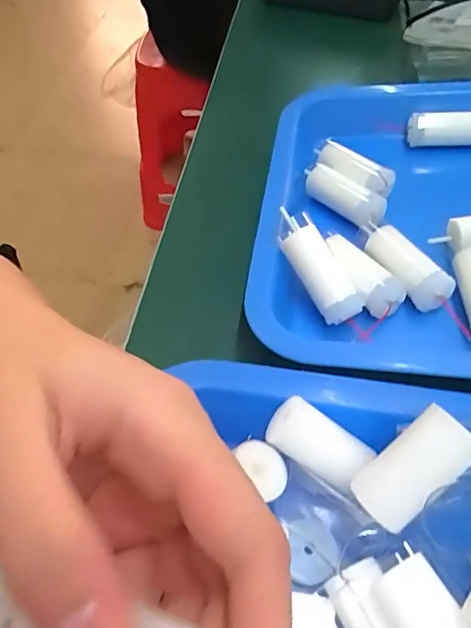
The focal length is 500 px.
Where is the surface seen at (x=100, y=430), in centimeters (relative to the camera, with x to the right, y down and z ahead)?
(-3.1, 2.7, 11.5)

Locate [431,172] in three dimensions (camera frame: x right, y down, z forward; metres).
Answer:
(0.135, -0.098, 0.340)

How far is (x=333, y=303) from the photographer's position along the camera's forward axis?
9.23 inches

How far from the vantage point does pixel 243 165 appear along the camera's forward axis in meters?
0.627

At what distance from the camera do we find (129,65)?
1.271m

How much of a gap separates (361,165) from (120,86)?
1.158 metres

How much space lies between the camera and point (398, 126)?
0.329 metres

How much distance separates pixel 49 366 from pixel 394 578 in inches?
4.56

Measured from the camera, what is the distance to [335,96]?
33.7cm

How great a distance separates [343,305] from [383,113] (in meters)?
0.166

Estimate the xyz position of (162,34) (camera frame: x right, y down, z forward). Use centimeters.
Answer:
(-14.2, -54.7, 97.0)

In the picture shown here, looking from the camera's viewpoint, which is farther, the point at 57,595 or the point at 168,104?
the point at 168,104

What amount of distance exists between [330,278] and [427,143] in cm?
15.5

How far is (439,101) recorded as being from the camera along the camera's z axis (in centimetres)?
32.0

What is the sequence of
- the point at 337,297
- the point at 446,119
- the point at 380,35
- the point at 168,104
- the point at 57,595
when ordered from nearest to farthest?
the point at 57,595
the point at 337,297
the point at 446,119
the point at 380,35
the point at 168,104

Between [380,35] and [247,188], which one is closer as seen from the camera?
[380,35]

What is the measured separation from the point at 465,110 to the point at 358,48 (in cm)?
18.2

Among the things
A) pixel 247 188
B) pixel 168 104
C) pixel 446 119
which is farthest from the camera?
pixel 168 104

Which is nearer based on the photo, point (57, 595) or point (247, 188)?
point (57, 595)

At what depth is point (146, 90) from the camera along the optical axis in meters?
1.127

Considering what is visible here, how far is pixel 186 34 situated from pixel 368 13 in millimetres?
578

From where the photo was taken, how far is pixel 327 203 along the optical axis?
296 mm

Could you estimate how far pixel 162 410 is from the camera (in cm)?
11.6
